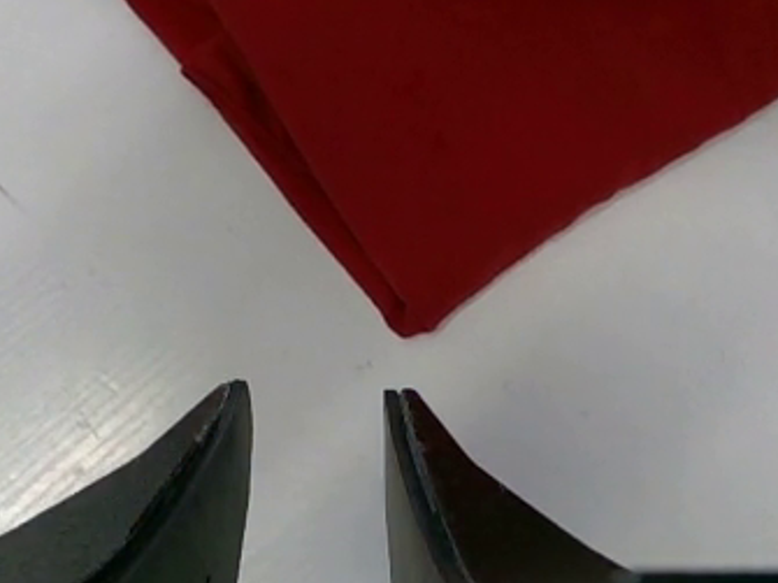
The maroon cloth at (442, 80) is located 10 inches from the end effector's fingertips.
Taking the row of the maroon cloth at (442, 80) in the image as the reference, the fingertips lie below it.
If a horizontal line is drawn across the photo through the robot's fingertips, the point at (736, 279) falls above it.
